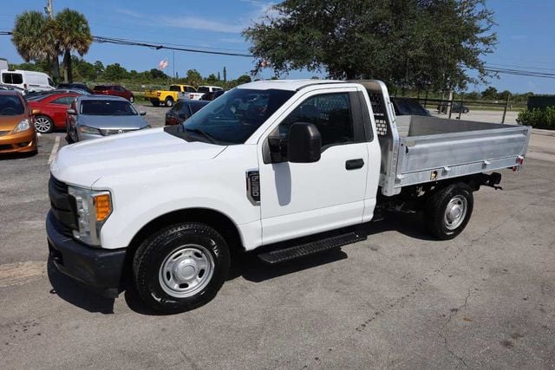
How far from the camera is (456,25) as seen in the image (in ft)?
57.8

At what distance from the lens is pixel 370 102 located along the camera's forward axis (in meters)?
4.69

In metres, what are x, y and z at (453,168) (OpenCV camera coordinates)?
(2.16, -0.20, 5.21)

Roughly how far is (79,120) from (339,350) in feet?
29.7

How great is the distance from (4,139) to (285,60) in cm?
1174

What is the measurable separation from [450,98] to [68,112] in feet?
89.8

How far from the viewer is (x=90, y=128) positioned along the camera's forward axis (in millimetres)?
9727

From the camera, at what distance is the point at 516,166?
603cm

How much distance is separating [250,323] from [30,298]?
197cm

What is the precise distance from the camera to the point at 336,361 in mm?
3041

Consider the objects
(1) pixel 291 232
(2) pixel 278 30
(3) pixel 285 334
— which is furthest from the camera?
(2) pixel 278 30

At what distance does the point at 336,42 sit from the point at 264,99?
587 inches

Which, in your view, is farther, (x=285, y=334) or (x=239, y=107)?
(x=239, y=107)

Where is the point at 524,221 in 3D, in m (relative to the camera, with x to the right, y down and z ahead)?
(3.76, 0.56, 6.50)

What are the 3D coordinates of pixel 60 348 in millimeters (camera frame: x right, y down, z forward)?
(-1567, 1183, 3076)

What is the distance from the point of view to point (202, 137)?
3.91 metres

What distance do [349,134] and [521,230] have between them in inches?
138

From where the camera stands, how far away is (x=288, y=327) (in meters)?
3.46

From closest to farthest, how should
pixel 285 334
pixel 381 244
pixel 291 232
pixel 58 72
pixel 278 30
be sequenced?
pixel 285 334 → pixel 291 232 → pixel 381 244 → pixel 278 30 → pixel 58 72

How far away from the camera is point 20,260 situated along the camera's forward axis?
4492 millimetres

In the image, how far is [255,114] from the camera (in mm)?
3959

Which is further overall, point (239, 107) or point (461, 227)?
point (461, 227)

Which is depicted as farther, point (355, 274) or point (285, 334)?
point (355, 274)
